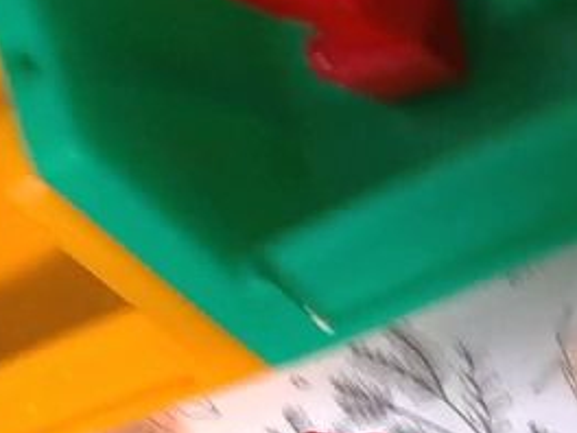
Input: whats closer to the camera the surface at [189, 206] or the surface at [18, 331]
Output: The surface at [189, 206].
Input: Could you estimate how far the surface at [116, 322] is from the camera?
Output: 17.7 centimeters.
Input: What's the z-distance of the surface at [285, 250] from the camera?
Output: 15.4 centimeters.
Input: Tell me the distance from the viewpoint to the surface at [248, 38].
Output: 19.4 centimeters.
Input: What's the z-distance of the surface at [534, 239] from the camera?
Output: 14.6 centimeters.
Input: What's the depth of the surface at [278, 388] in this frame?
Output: 20.8 centimeters.
